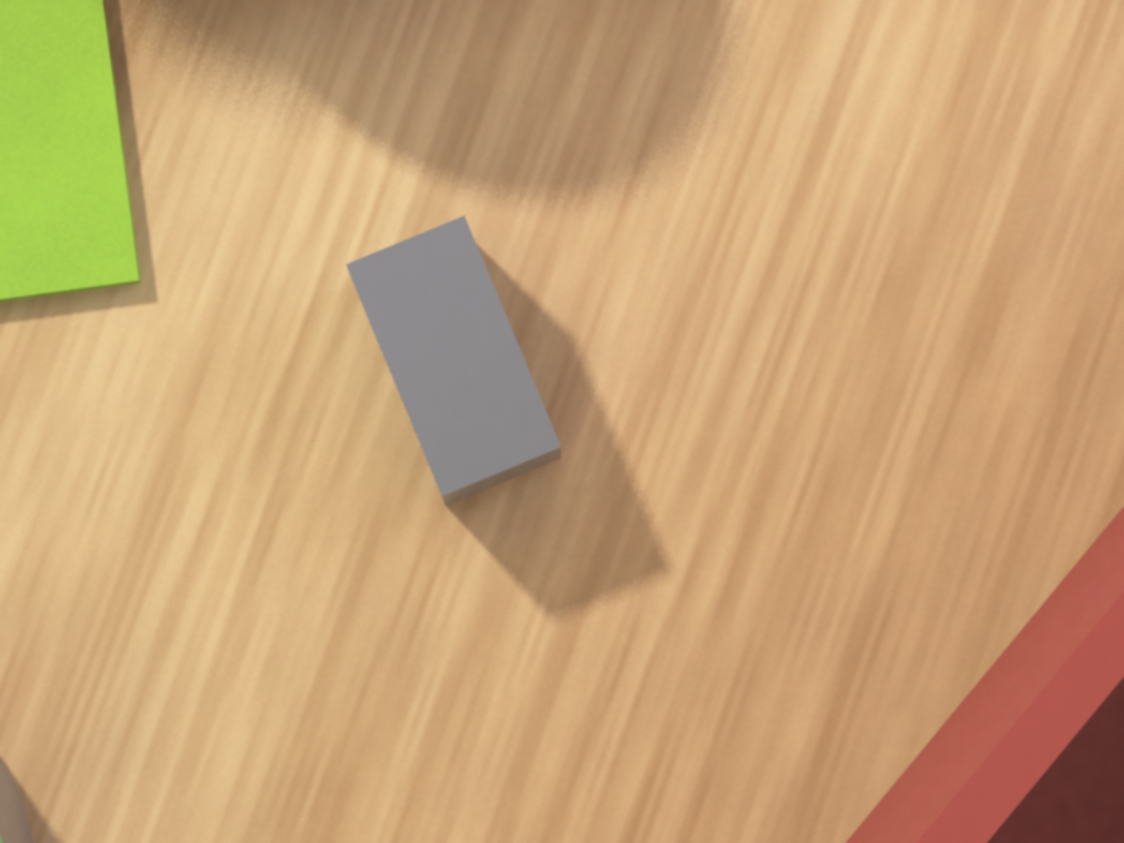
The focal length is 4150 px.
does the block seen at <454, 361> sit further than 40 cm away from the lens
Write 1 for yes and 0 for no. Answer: 1
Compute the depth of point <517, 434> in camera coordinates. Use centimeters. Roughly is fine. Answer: 67 cm
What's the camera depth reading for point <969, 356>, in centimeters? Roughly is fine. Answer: 70 cm
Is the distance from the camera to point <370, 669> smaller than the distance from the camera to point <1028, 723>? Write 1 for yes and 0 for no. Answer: 0
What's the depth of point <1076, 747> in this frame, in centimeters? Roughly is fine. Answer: 69 cm
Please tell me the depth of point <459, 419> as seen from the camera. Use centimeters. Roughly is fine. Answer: 67 cm
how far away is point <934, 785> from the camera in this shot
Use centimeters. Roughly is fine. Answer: 62 cm
